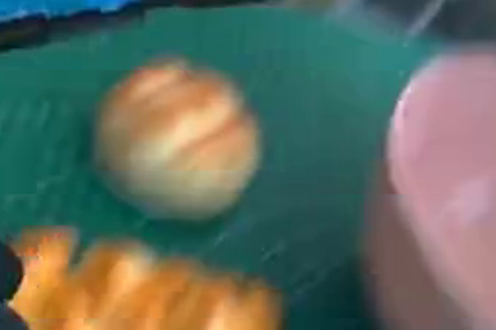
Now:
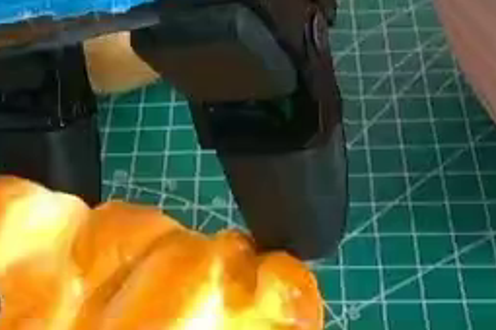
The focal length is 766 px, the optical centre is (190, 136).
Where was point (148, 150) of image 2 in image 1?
hidden
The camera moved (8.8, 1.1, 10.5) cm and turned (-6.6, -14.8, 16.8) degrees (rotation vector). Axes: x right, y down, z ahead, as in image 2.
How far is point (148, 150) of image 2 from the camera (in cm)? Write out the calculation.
Match in image 1: hidden, so can't triangulate
Depth by eye ≈ 22.5 cm
